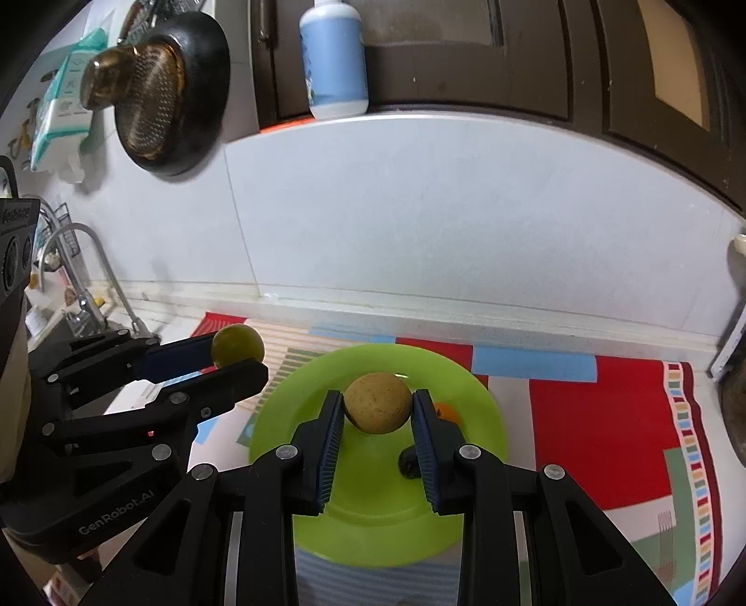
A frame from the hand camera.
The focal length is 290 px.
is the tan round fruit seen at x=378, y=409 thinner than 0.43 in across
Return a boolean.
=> False
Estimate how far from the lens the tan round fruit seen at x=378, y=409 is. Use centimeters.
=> Approximately 10.3 cm.
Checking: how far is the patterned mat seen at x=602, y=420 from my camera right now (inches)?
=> Approximately 8.6 in.
